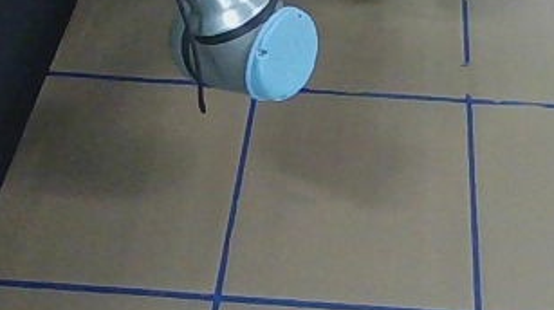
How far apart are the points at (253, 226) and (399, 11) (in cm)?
54.6
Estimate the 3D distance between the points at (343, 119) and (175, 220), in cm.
34.4
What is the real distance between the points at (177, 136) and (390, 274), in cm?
45.2
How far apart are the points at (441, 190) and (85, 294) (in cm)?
59.1
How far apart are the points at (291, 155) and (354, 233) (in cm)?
18.4
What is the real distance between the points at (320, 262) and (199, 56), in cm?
40.3
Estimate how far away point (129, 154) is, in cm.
117.0
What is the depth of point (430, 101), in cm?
123.9
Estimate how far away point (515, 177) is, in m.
1.15
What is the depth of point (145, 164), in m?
1.16
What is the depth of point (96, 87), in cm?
125.6
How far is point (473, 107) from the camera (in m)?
1.23
